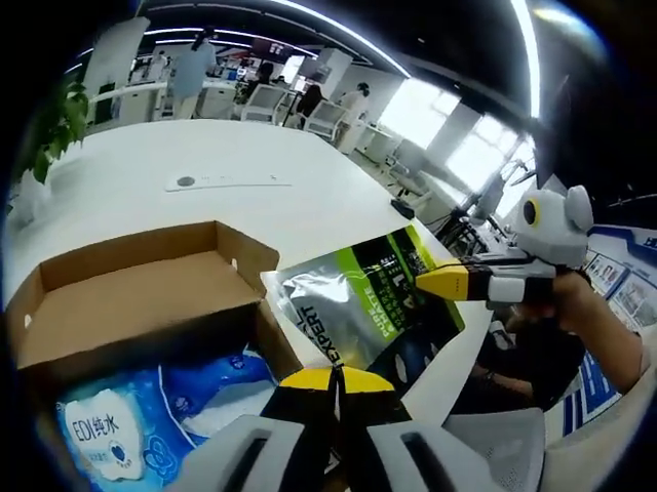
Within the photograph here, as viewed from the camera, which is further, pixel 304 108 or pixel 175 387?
pixel 304 108

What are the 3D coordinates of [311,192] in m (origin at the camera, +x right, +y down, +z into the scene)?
(-0.066, -0.185, 0.505)

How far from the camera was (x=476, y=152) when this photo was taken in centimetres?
322.2

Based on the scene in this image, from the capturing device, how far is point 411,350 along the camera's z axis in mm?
166

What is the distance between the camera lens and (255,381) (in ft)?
0.486

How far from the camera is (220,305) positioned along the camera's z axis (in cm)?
14.1

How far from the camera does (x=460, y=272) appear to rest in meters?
0.154

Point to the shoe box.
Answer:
(133, 297)

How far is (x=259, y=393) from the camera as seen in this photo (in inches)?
5.64

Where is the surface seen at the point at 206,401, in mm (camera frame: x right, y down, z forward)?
(-104, 106, 123)

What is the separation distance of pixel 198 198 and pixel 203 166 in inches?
5.60

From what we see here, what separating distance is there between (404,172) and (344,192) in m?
2.262

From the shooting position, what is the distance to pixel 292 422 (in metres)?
0.055

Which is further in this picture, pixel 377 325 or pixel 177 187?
pixel 177 187

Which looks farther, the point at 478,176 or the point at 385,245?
the point at 478,176

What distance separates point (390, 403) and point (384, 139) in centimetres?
474.8

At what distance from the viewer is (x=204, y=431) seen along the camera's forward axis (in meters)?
0.104

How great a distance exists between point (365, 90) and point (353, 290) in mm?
3558
